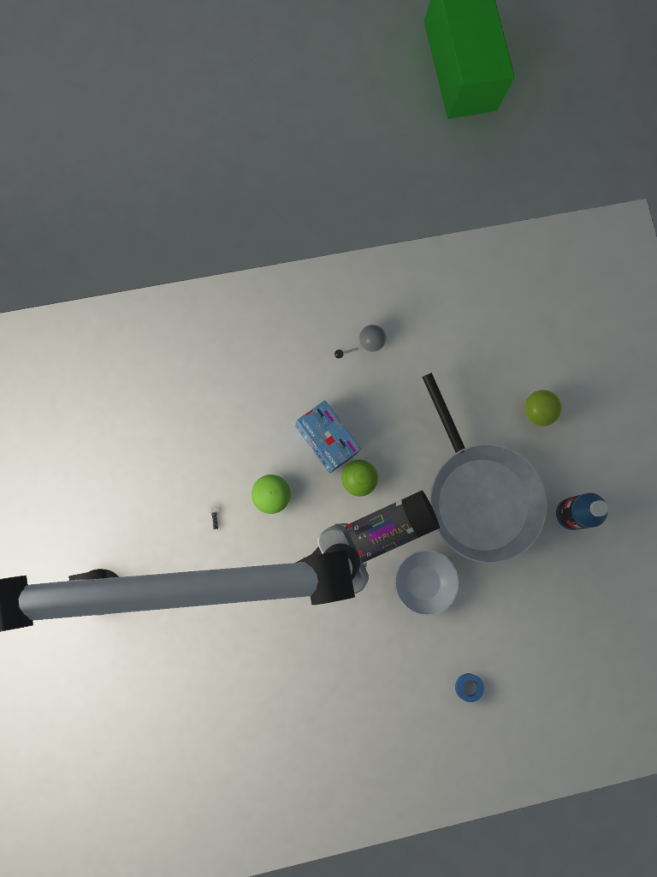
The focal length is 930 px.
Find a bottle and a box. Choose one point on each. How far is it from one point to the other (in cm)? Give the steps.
Bottle: at (582, 511), depth ≈ 179.5 cm
Box: at (327, 436), depth ≈ 182.2 cm
Difference in the image plane ≈ 51.4 cm
Depth difference = 182.2 − 179.5 = 2.7 cm
Total distance = √(difference in the image plane² + depth difference²) = √(51.4² + 2.7²) = 51.5 cm
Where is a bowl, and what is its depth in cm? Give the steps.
Pixel: (426, 582)
Edge pixels: (426, 550), (426, 615)
Size in the image = 615 − 550 = 65 px
True size ≈ 12.8 cm
Depth = focal length × true size ÷ size in the image = 930 × 12.8 ÷ 65 = 183.1 cm
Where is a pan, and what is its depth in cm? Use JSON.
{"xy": [485, 496], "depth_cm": 190.6}
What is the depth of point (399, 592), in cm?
184.1
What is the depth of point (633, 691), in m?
1.877
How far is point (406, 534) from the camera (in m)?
1.662
